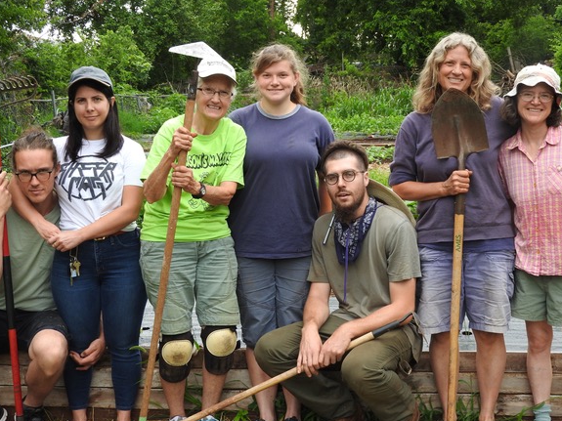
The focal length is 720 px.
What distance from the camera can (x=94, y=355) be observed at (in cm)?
341

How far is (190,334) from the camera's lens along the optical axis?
335 cm

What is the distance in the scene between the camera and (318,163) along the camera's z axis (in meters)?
3.39

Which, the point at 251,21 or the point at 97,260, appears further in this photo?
the point at 251,21

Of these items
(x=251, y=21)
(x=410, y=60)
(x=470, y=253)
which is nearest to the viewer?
(x=470, y=253)

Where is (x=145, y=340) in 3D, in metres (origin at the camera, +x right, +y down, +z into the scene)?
(-0.78, 0.75, 4.14)

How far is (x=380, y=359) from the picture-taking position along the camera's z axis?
10.1ft

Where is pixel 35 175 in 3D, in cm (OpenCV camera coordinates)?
(-112, -16, 328)

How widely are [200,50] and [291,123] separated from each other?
0.56 m

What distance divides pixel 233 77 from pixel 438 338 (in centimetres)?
153

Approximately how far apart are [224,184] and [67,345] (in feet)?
3.45

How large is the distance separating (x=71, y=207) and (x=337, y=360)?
4.63ft

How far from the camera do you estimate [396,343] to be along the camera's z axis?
10.5ft

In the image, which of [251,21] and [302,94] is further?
[251,21]

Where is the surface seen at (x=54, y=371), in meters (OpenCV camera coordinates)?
(-1.03, 0.73, 3.27)

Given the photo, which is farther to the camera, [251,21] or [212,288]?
[251,21]

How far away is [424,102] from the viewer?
130 inches

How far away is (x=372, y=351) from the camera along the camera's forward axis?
311 centimetres

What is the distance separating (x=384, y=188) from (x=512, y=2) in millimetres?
28513

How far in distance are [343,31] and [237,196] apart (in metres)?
24.6

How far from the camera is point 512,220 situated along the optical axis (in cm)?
323

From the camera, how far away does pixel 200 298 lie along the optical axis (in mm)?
3308

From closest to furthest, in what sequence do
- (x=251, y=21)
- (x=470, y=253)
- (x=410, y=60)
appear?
(x=470, y=253)
(x=410, y=60)
(x=251, y=21)
